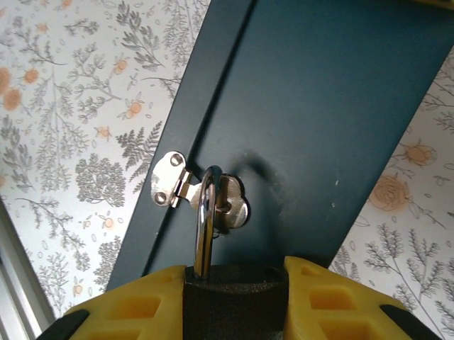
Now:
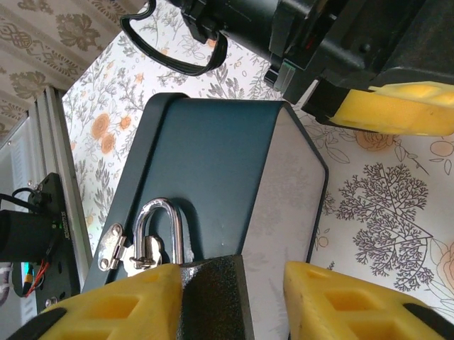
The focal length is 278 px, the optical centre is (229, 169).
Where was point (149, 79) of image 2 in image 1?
[54, 29]
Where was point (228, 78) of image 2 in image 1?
[142, 26]
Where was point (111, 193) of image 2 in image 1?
[24, 149]
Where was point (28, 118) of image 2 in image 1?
out of view
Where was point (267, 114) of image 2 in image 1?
moved
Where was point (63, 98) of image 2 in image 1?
out of view
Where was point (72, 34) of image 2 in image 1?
out of view
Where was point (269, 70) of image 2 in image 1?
moved
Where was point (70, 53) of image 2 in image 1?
out of view
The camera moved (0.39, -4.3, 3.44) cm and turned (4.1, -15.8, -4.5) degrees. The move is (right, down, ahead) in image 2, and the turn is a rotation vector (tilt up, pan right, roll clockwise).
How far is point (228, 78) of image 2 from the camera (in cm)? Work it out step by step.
Same point in image 1: (142, 26)
Lens distortion: small
Without the rotation = (142, 26) rotated by (-4.1, 15.8, 4.5) degrees = (233, 52)
Disparity in y = 52 - 78 = -26 px
Pixels from centre = 52 - 169 = -117 px
Depth = (focal length * move down - pixels from centre * move ahead) / disparity = (278 * (-4.3) - (-117) * 3.44) / (-26) = (-1195.4 - (-402.48)) / (-26) = -792.92 / (-26) = 30.5 cm
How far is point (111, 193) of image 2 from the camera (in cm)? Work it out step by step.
Same point in image 1: (24, 149)
Lens distortion: small
Without the rotation = (24, 149) rotated by (-4.1, 15.8, 4.5) degrees = (126, 159)
Disparity in y = 159 - 193 = -34 px
Pixels from centre = 159 - 169 = -10 px
Depth = (focal length * move down - pixels from centre * move ahead) / disparity = (278 * (-4.3) - (-10) * 3.44) / (-34) = (-1195.4 - (-34.4)) / (-34) = -1161 / (-34) = 34.1 cm
